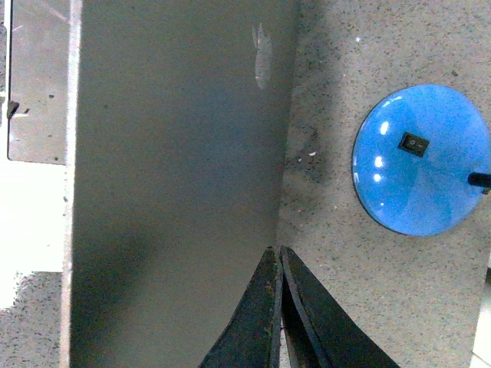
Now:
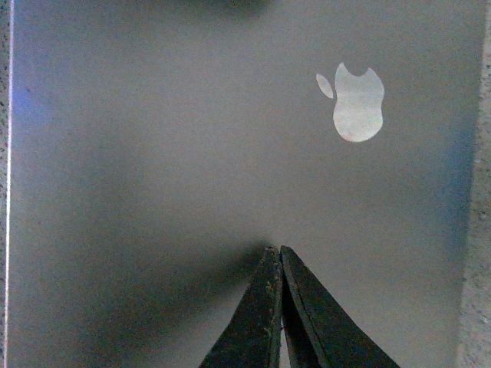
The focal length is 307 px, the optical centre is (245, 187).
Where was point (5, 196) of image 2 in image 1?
out of view
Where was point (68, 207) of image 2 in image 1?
out of view
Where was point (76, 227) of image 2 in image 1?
out of view
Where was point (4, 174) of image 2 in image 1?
out of view
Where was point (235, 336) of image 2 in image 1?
on the gripper
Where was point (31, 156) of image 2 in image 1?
out of view
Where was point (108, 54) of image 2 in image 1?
out of view
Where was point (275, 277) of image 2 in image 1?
on the gripper
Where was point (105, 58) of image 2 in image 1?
out of view
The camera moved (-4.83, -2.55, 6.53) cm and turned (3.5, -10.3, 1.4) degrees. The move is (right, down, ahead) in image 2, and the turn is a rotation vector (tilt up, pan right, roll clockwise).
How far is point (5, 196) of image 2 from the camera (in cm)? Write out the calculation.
Match in image 1: out of view, so can't triangulate
Estimated depth ~ 7.0 cm
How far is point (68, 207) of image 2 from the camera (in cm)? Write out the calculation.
Match in image 1: out of view, so can't triangulate
Estimated depth ~ 7.5 cm
